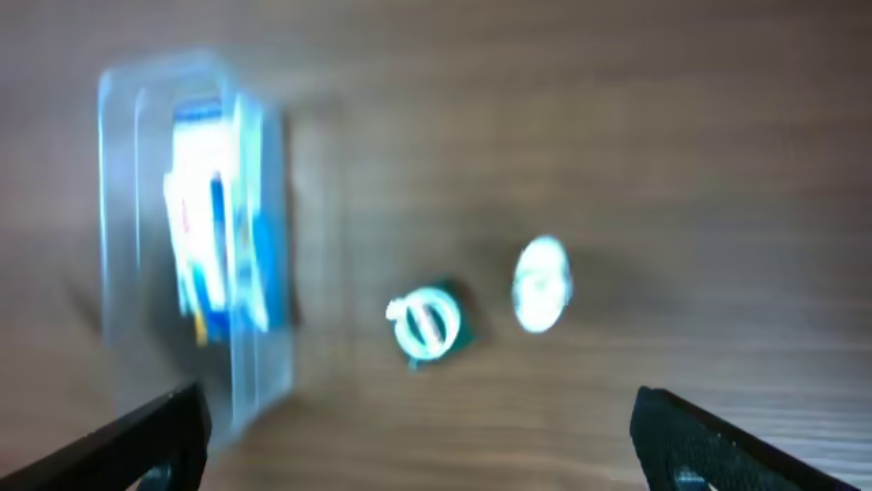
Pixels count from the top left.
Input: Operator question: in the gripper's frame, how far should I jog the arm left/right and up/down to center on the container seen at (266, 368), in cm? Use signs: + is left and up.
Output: (17.0, -23.0)
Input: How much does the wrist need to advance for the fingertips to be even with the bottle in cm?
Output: 16.8
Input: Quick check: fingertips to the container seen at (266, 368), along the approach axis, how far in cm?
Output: 28.1
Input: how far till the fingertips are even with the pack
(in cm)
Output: 24.7
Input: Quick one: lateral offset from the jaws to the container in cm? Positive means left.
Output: 17.0
